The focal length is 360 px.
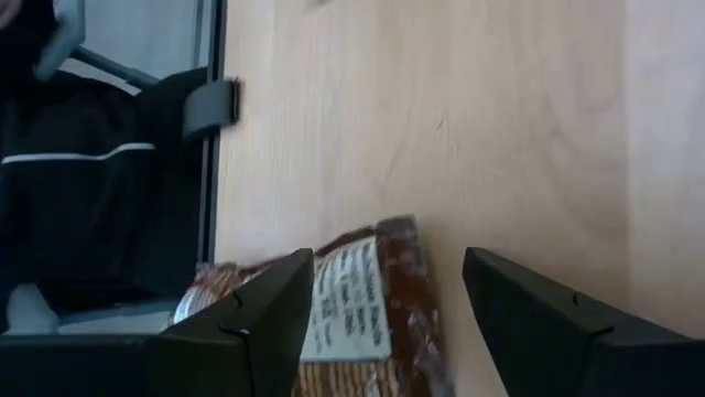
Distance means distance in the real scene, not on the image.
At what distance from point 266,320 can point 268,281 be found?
1.4 centimetres

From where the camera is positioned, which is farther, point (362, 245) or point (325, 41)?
point (325, 41)

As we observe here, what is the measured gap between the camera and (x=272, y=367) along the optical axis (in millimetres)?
71

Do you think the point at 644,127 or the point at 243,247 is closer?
the point at 644,127

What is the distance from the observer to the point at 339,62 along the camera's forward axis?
13.8 centimetres

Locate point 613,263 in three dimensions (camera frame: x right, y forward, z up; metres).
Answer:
(0.062, 0.084, -0.015)

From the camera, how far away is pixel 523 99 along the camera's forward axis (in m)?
0.097

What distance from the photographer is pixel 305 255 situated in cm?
9.9

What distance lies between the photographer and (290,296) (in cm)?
8.0

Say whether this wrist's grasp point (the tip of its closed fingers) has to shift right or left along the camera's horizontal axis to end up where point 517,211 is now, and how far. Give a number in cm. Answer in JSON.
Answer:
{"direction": "right", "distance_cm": 3.4}

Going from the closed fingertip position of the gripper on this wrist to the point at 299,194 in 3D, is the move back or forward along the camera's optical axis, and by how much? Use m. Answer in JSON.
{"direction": "forward", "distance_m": 0.041}

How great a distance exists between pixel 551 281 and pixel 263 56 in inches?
5.96

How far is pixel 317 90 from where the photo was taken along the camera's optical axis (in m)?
0.145

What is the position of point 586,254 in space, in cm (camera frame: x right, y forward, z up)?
(5.8, 8.7, -1.3)

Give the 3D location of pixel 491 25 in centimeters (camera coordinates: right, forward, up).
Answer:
(4.0, 10.3, 5.1)

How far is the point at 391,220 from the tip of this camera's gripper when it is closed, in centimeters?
1.4

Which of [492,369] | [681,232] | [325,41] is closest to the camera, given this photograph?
[681,232]

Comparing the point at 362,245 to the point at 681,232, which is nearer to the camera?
the point at 681,232

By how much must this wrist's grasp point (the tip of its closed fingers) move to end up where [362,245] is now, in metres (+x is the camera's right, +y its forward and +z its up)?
(-0.008, 0.008, 0.004)

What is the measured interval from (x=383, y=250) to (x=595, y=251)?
0.187ft

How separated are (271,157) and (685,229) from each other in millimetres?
142

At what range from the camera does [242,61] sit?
17.8 cm

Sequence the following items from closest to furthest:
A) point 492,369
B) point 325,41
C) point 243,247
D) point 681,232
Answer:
1. point 681,232
2. point 492,369
3. point 325,41
4. point 243,247

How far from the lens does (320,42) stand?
146 mm

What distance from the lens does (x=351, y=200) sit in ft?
0.435

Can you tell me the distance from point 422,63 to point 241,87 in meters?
0.102

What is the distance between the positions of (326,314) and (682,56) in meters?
0.116
